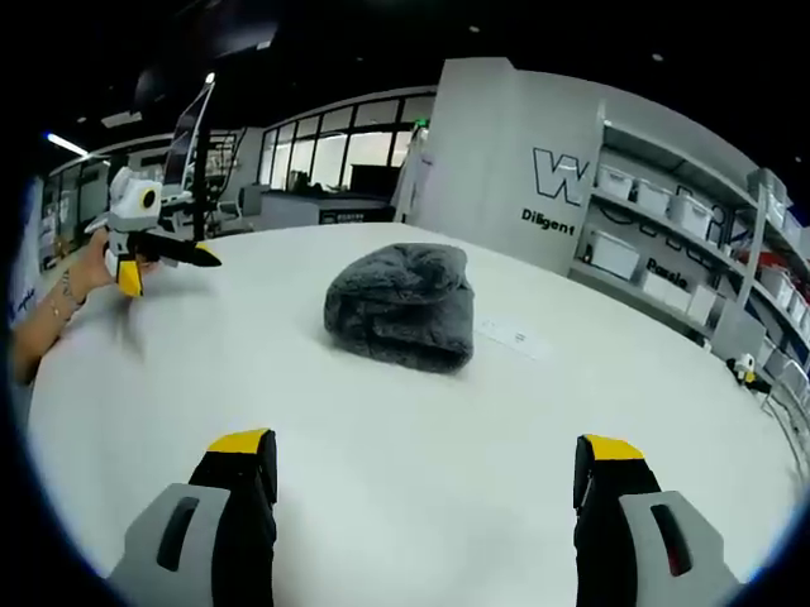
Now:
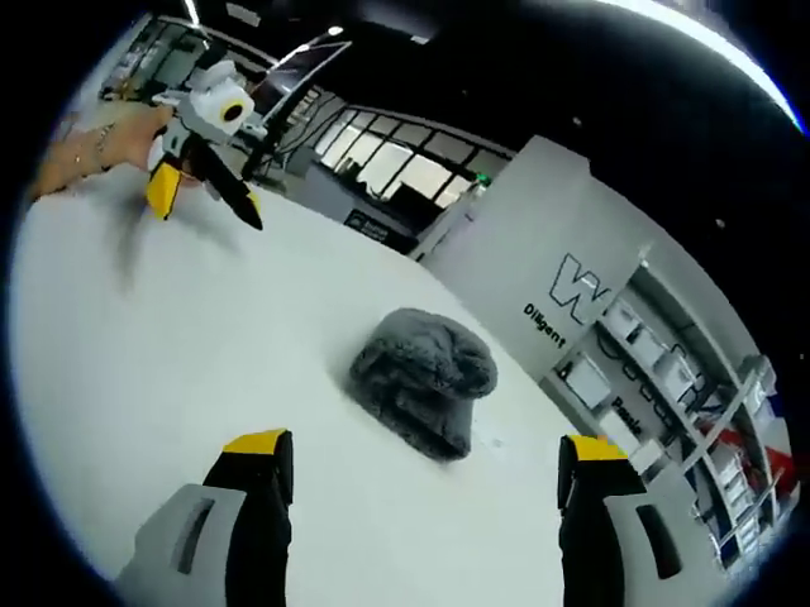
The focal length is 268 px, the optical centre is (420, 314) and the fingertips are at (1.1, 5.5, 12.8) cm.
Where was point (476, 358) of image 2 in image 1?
[426, 255]
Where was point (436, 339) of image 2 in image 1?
[385, 260]
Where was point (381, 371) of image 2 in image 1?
[352, 312]
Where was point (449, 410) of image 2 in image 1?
[432, 317]
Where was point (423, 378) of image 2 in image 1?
[386, 297]
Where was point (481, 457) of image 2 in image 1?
[497, 354]
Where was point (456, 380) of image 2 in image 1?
[415, 284]
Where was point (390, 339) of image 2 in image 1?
[339, 280]
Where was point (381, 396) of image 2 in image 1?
[363, 334]
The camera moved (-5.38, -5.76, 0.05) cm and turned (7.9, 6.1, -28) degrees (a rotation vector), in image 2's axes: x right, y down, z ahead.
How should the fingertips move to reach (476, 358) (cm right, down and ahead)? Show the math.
Same point in image 1: (426, 255)
Lens distortion: small
Corrected for the turn = (426, 255) rotated by (-7.9, -6.1, 28) degrees = (416, 294)
Shift in y = 294 − 358 = -64 px
Pixels from centre = 294 − 314 = -20 px
Depth = (focal length × move down − pixels from centre × move ahead) / shift = (268 × (-5.76) − (-20) × 0.05) / (-64) = (-1543.68 − (-1)) / (-64) = -1542.68 / (-64) = 24.1 cm
Right of the camera ≈ 5.2 cm
Down from the camera ≈ 4.0 cm
Offset = (right, down, depth) − fingertips = (5.2, 4.0, 24.1) − (1.1, 5.5, 12.8) = (4.1, -1.5, 11.3) cm
Between the fingers? no
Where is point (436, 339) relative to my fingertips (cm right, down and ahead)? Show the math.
Same point in image 1: (385, 260)
Lens distortion: small
Corrected for the turn = (385, 260) rotated by (-7.9, -6.1, 28) degrees = (378, 279)
Shift in y = 279 − 339 = -60 px
Pixels from centre = 279 − 314 = -35 px
Depth = (focal length × move down − pixels from centre × move ahead) / shift = (268 × (-5.76) − (-35) × 0.05) / (-60) = (-1543.68 − (-1.75)) / (-60) = -1541.93 / (-60) = 25.7 cm
Right of the camera = (x − centre x) × depth / focal length = (436 − 420) × 25.7 / 268 = 1.5 cm
Down from the camera = (y − centre y) × depth / focal length = (339 − 314) × 25.7 / 268 = 2.4 cm
Offset = (right, down, depth) − fingertips = (1.5, 2.4, 25.7) − (1.1, 5.5, 12.8) = (0.4, -3.1, 12.9) cm
Between the fingers? no
